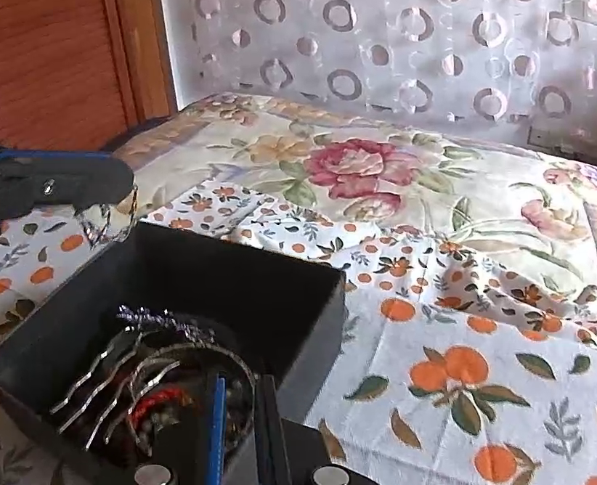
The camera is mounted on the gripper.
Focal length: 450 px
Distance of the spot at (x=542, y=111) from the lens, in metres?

about 1.657 m

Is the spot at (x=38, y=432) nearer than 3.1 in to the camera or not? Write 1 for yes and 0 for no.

0

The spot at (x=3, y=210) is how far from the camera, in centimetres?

about 10.4 cm

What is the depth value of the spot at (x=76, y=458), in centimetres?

about 14.1 cm

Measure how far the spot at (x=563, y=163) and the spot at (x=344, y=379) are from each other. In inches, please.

about 43.6 in

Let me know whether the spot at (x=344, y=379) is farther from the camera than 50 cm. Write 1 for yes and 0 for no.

0

